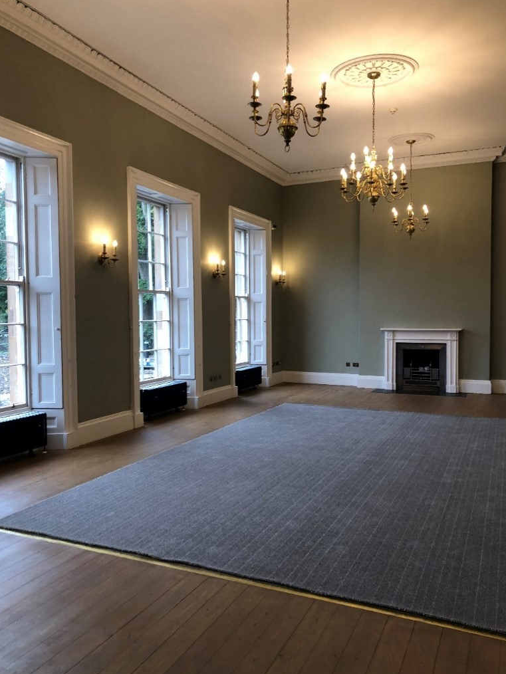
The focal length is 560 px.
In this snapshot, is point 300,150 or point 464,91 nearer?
point 464,91

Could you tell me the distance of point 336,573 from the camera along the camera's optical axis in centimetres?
303

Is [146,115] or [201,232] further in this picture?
[201,232]

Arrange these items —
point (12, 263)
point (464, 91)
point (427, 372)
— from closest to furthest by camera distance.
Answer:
point (12, 263), point (464, 91), point (427, 372)

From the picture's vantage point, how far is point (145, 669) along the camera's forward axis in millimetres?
2252

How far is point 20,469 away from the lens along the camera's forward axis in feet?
16.7

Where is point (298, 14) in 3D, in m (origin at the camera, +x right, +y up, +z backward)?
(0.41, 2.94, -5.11)

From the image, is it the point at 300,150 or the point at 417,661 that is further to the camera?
the point at 300,150

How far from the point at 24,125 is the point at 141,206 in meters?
2.45

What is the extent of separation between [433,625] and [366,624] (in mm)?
300

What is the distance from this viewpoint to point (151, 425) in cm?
707

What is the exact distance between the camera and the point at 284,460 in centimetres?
530

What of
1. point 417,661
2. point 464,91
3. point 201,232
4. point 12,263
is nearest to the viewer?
point 417,661

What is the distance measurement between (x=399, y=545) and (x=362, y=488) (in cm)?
109

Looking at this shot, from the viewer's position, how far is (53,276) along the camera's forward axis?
5.69m

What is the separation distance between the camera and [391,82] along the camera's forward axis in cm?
661

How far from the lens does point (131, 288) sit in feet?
22.1

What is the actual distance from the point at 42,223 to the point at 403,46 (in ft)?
13.4

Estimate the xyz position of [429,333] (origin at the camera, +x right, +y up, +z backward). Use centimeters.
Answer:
(313, 6, -993)

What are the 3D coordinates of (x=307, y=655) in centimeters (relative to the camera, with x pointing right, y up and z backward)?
(23, -132, -233)

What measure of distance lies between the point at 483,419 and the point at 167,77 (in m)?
5.77

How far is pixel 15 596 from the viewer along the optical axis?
9.26ft

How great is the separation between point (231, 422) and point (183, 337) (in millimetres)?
1607
